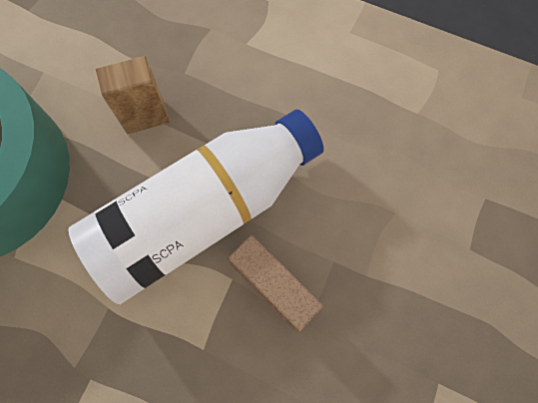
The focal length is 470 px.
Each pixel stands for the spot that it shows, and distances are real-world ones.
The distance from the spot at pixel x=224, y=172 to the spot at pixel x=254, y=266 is 5.2 centimeters.
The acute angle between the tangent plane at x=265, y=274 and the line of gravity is 90 degrees.
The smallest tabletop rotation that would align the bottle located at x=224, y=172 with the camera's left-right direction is 34 degrees.
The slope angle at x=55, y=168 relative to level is 90 degrees.
